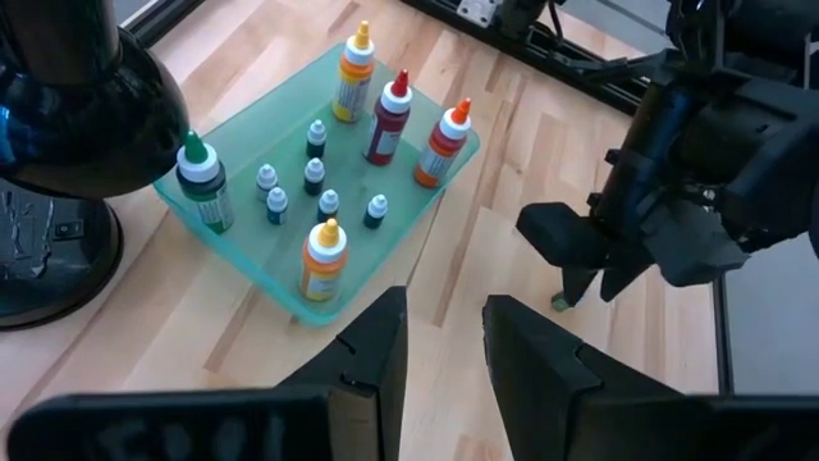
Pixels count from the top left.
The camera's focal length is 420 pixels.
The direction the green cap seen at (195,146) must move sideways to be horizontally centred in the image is right.
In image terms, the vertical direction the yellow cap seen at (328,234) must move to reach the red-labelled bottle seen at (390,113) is up.
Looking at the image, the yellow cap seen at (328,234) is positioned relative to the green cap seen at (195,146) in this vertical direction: down.
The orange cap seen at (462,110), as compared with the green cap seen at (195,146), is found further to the right in the image.
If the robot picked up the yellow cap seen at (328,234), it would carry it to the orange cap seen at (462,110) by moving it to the right in the frame.
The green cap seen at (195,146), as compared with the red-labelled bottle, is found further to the left in the image.
